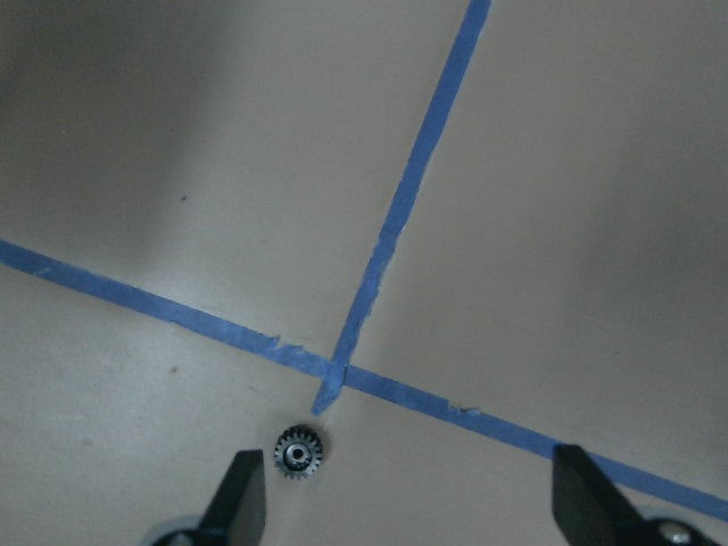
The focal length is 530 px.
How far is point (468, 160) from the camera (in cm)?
24.7
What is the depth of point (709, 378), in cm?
25.7
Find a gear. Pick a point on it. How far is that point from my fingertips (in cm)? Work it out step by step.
Where the fingertips would meet: at (405, 463), depth ≈ 16.0 cm
Gear: at (299, 448), depth ≈ 24.4 cm
Ahead = object depth − fingertip depth = 24.4 − 16.0 = 8.4 cm
Right of the fingertips ≈ -4.2 cm
Down from the fingertips ≈ 2.3 cm
Total distance = √(ahead² + right² + down²) = √(8.4² + (-4.2)² + 2.3²) = 9.7 cm
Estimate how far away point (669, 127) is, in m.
0.252
